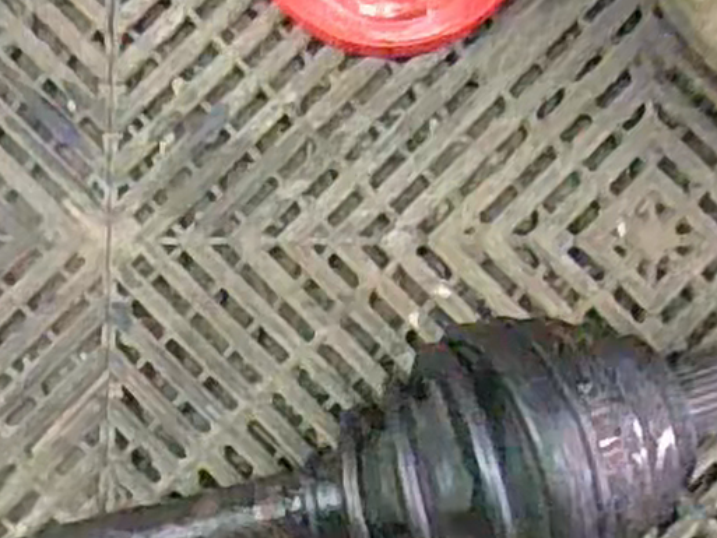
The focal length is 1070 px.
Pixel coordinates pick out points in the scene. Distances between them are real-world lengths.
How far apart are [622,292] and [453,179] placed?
2.95 inches

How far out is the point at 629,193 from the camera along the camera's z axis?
0.402 metres

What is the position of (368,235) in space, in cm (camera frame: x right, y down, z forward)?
(0.3, -1.2, 40.0)

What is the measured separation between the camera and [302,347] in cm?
39.7

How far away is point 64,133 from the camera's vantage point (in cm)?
40.0

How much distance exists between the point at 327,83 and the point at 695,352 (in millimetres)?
169

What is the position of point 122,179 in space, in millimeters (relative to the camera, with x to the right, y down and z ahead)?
(-89, -33, 399)

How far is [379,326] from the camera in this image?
0.397 metres

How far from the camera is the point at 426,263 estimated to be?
0.400 m

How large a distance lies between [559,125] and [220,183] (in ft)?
0.418

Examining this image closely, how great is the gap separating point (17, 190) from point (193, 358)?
91 millimetres

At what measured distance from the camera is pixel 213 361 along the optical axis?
396mm

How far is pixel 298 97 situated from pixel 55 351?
0.132 metres

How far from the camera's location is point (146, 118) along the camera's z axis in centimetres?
40.3

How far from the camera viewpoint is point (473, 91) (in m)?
0.405

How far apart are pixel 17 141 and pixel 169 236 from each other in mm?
67

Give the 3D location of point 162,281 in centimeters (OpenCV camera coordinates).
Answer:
(-7.4, 0.5, 39.8)

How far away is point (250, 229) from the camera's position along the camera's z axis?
1.310ft
